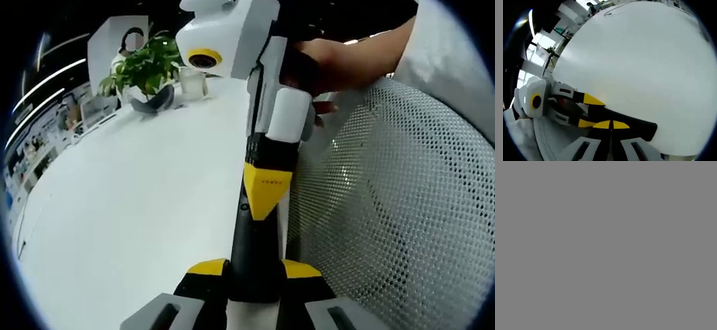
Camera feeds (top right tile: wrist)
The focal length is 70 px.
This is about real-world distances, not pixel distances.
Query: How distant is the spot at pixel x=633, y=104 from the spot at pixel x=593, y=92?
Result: 10.0 centimetres
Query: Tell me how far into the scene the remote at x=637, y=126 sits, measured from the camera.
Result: 9.6 centimetres
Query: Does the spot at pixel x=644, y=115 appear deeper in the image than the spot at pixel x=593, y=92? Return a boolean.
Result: False
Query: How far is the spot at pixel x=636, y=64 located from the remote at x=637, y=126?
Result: 12.7 centimetres
